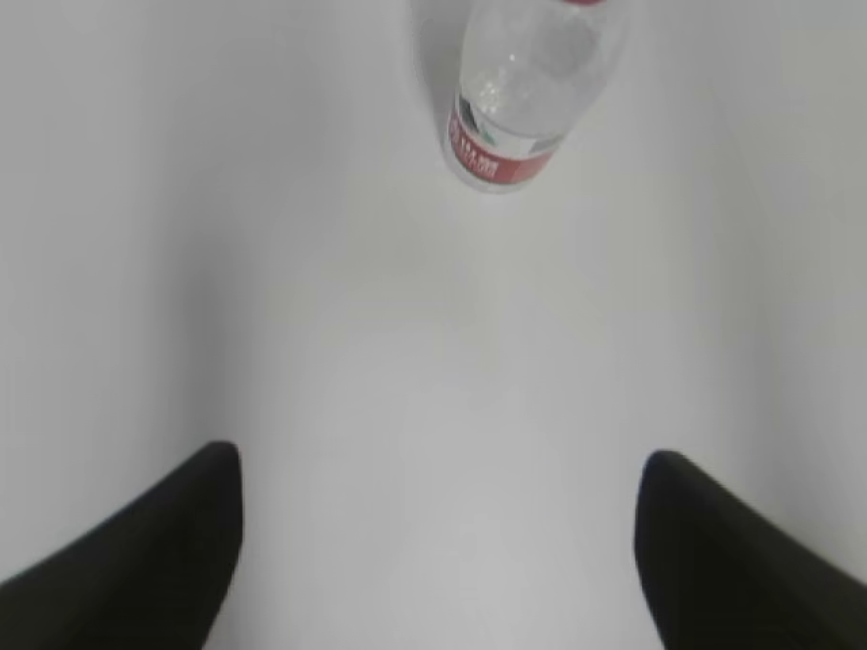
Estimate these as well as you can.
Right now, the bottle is eight inches from the gripper tips.
